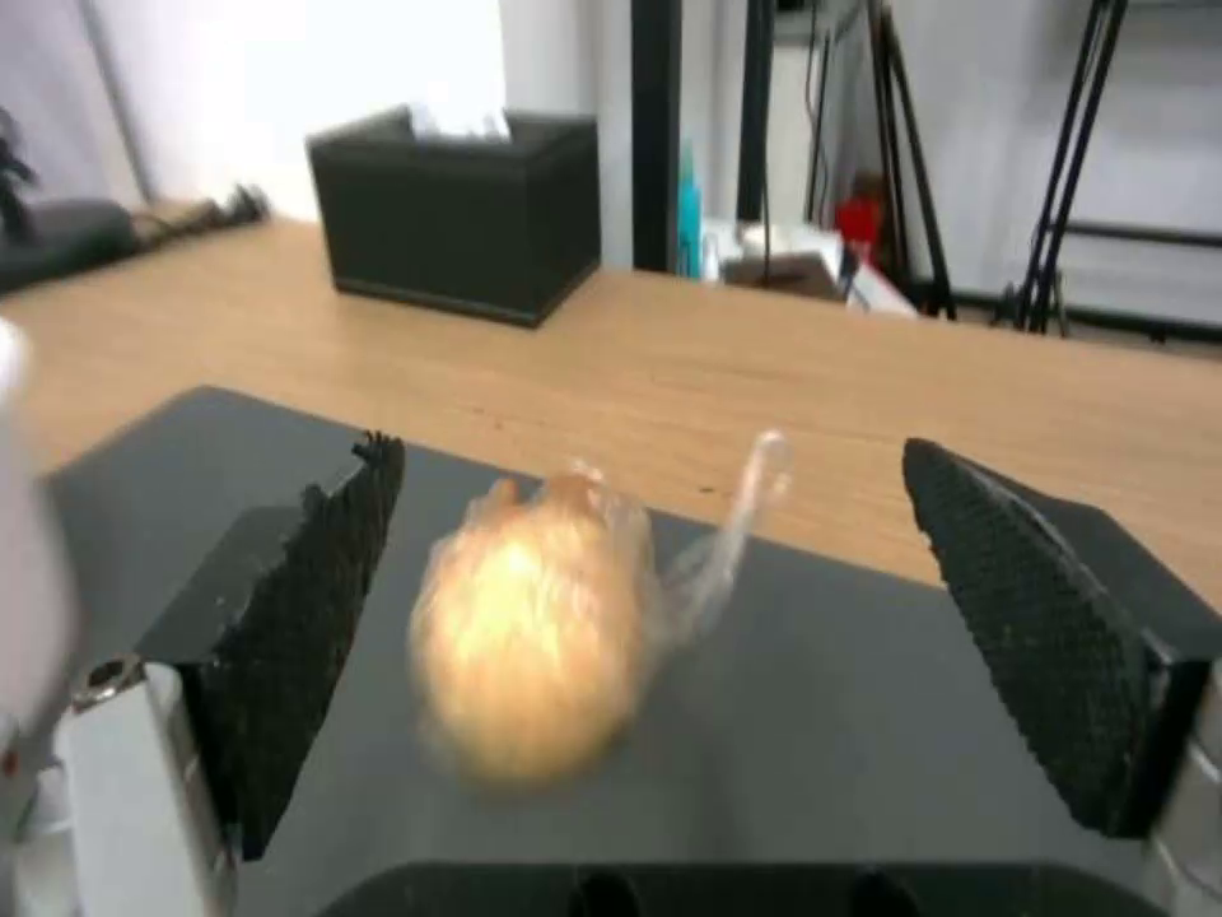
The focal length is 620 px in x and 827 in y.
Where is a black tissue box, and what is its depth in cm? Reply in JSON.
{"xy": [477, 227], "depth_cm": 44.1}
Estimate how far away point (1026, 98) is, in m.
2.16
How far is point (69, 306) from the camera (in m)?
0.52
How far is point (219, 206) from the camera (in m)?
0.65
